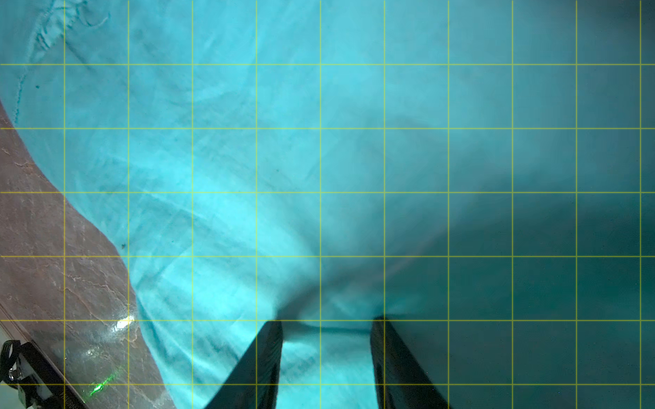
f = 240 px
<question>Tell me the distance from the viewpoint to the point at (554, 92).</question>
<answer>66mm</answer>
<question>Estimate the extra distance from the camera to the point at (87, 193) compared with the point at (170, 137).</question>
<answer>24mm</answer>
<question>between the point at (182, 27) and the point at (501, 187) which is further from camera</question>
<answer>the point at (182, 27)</answer>
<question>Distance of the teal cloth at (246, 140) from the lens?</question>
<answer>93mm</answer>
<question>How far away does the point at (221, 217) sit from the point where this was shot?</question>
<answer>100mm</answer>
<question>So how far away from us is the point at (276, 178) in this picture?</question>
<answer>91mm</answer>
